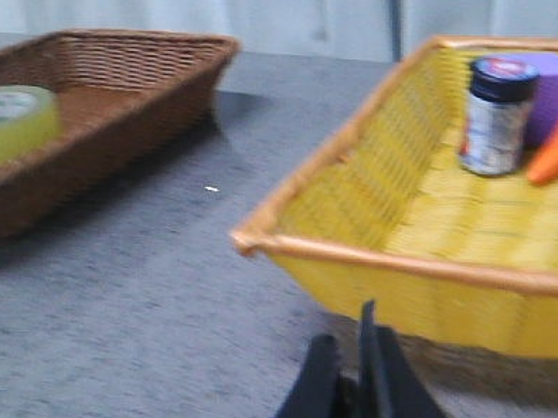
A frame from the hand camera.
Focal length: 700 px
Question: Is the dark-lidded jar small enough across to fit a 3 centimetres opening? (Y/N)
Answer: N

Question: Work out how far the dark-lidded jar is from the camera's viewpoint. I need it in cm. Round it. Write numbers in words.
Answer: forty-eight centimetres

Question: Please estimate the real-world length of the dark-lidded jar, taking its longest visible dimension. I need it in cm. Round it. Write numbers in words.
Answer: eight centimetres

